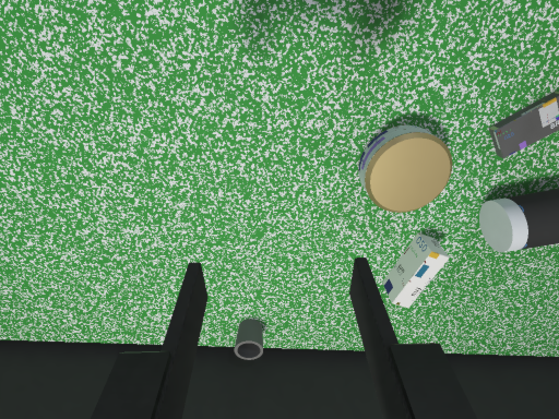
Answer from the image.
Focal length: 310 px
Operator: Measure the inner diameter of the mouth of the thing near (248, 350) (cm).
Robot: 3.1
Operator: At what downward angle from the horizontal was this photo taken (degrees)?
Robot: 61
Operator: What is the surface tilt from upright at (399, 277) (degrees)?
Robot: 0
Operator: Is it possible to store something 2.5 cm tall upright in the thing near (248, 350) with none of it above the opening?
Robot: Yes
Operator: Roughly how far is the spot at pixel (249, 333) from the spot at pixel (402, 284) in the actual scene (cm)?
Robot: 20.8
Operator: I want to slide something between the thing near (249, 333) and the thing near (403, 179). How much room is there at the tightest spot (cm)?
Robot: 23.8
